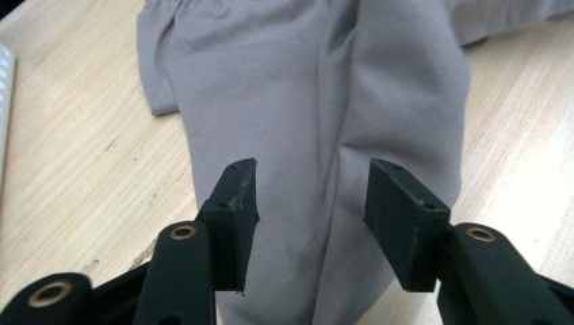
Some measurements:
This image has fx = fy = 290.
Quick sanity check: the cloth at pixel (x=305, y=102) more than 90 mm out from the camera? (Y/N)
Y

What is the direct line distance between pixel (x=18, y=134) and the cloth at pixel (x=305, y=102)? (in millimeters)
227 mm

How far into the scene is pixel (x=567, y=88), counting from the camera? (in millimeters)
151 mm

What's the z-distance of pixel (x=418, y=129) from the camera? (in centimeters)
11.9 cm

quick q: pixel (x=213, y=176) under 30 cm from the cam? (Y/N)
Y

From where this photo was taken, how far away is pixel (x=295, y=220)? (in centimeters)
15.2 cm

